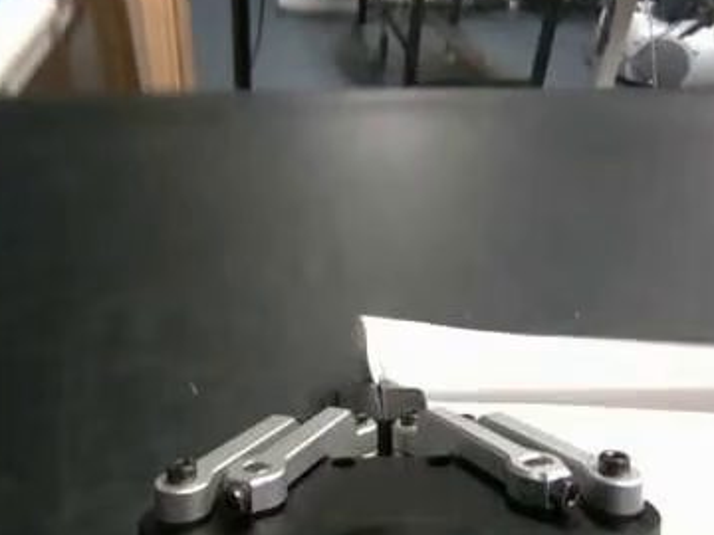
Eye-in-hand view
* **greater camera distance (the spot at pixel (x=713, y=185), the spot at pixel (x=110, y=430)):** The spot at pixel (x=713, y=185).
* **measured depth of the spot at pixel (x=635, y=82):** 2675mm.
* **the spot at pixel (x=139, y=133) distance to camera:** 412mm.
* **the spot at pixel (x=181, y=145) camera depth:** 403mm.
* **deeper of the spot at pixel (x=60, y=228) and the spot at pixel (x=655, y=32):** The spot at pixel (x=655, y=32).
